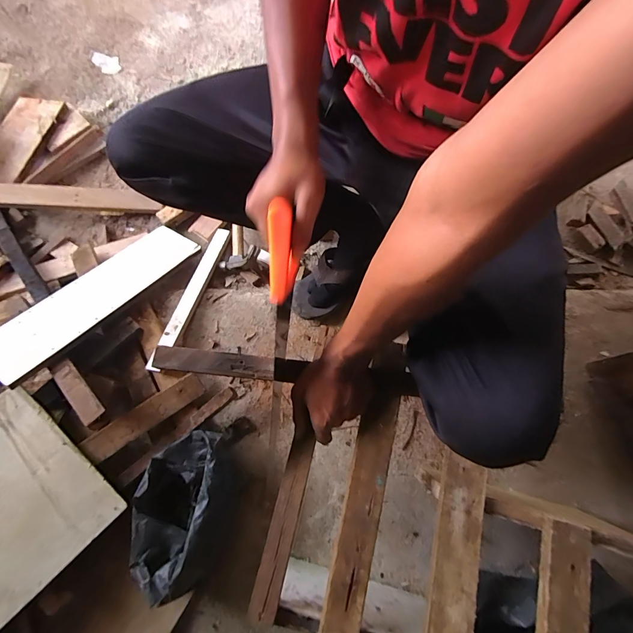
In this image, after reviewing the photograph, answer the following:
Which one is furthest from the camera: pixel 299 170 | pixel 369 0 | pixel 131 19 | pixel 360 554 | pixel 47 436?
pixel 131 19

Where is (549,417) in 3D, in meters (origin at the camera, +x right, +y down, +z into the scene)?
(0.208, 0.090, 0.304)

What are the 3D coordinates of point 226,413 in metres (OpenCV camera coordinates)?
(-0.167, 0.179, 0.627)

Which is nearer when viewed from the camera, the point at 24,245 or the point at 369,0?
the point at 369,0

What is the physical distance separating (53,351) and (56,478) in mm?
201

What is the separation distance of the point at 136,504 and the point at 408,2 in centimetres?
67.0

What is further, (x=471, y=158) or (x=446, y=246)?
(x=446, y=246)

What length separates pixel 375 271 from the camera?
299 mm

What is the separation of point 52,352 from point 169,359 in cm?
26.0

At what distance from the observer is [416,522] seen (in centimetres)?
56.7

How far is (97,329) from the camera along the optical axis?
61.1 cm

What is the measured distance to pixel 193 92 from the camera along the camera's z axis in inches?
18.82

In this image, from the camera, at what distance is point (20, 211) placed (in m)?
0.782

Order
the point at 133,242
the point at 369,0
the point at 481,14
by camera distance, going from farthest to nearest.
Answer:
the point at 133,242 > the point at 369,0 > the point at 481,14

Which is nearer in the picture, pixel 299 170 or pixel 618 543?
pixel 299 170

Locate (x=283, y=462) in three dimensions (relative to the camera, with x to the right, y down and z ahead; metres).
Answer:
(-0.058, 0.255, 0.596)

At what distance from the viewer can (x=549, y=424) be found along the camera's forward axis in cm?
30.6

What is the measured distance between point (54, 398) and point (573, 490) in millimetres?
898

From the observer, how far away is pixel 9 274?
0.701 m

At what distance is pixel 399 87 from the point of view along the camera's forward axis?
0.962 ft

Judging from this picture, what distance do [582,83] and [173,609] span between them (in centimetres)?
74.8

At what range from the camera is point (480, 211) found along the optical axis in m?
0.189

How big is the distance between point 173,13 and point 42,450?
4.032 ft
